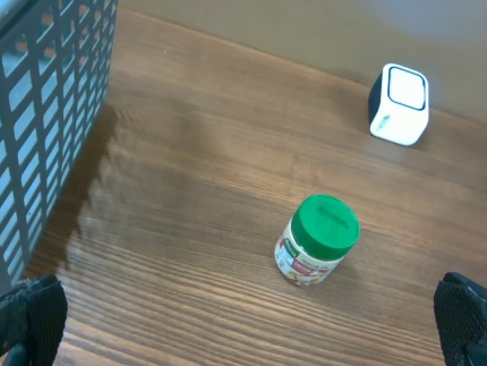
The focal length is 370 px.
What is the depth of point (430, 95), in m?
0.766
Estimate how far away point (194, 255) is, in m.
0.399
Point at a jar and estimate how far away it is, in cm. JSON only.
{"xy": [319, 236], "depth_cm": 35.4}
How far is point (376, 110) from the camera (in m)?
0.629
